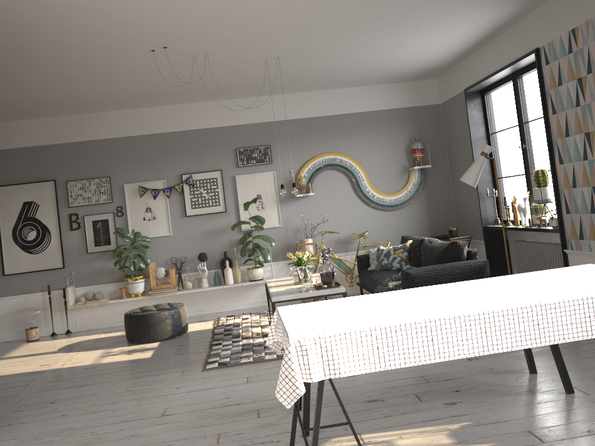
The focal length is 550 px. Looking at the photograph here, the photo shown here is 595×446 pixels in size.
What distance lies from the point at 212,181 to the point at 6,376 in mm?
3532

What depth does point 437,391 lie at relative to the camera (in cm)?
376

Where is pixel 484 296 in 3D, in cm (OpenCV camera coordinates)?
(90, 35, 269)

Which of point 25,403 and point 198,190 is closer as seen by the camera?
point 25,403

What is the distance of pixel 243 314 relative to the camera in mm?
7362

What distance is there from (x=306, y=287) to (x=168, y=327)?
5.93 feet

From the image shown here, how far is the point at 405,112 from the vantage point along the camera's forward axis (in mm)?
8175

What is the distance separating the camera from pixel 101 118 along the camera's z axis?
25.4 feet

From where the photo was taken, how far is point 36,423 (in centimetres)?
409

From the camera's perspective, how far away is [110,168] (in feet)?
25.5

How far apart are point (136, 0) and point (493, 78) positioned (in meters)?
4.36

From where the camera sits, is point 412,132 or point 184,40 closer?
point 184,40

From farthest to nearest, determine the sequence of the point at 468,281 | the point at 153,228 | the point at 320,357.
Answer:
the point at 153,228 > the point at 468,281 > the point at 320,357

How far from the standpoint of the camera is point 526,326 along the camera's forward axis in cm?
240

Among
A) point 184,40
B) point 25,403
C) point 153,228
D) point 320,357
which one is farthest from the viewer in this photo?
point 153,228

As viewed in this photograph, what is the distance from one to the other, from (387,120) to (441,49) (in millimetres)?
1755

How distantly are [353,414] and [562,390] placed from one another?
51.1 inches

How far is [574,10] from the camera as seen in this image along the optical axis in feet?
15.9

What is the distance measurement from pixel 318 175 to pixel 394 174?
1130 mm

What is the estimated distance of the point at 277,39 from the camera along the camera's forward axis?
5367mm

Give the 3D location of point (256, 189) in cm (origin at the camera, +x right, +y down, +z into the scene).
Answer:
(-59, -48, 795)

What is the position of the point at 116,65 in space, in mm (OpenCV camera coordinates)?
(-1861, -1618, 5598)

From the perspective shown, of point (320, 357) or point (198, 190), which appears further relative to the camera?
point (198, 190)
